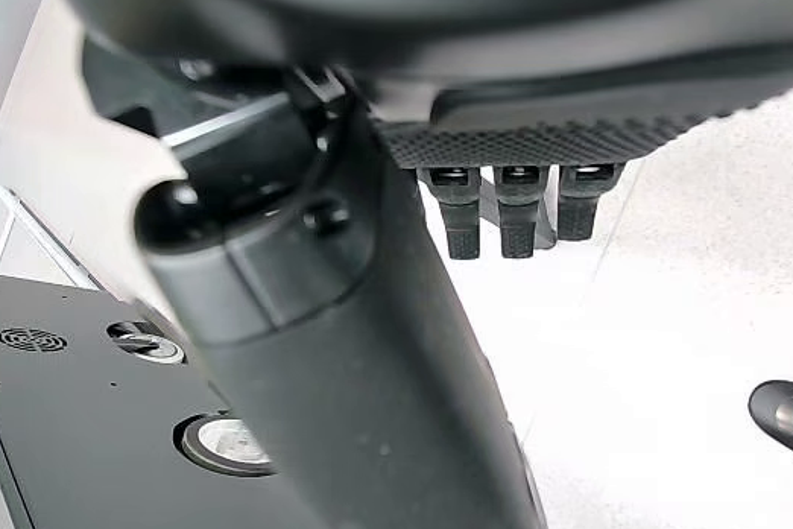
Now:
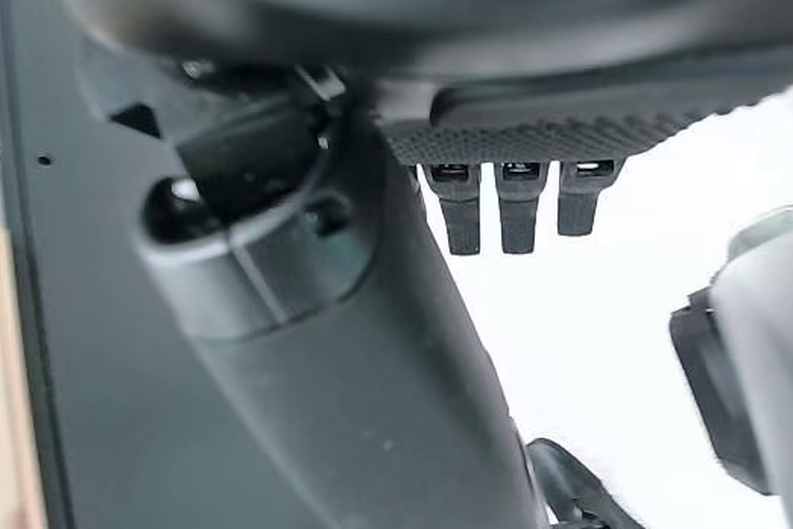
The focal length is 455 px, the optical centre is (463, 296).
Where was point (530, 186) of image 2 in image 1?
on the gripper
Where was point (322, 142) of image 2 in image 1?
on the gripper
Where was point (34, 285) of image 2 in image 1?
hidden
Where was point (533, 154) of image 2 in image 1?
on the gripper
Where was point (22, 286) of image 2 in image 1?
hidden
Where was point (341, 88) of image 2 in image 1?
on the gripper
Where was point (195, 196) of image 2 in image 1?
on the gripper
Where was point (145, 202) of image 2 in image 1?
on the gripper
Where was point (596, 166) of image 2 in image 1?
on the gripper
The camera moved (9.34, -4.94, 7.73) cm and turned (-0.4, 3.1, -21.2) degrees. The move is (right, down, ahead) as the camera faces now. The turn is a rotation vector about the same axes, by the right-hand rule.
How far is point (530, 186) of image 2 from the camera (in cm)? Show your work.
Same point in image 1: it moves with the camera, so can't triangulate
Depth ~ 13.3 cm
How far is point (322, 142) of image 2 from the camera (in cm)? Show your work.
Same point in image 1: it moves with the camera, so can't triangulate
Depth ~ 5.8 cm
